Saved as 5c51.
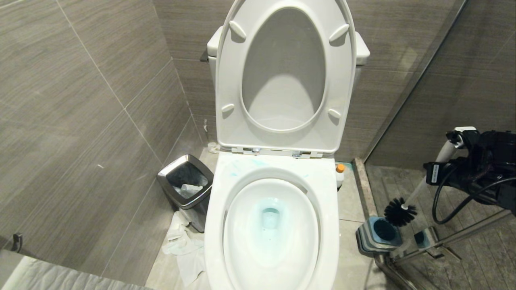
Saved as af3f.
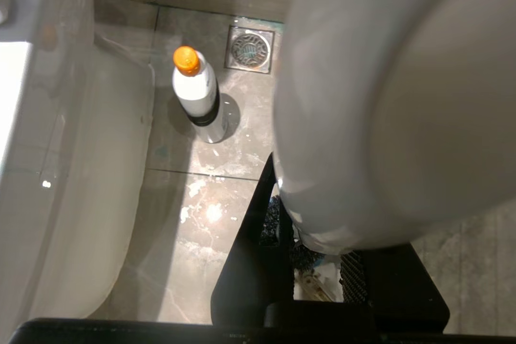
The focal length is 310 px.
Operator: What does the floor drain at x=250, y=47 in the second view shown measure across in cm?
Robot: Best guess: 9.9 cm.
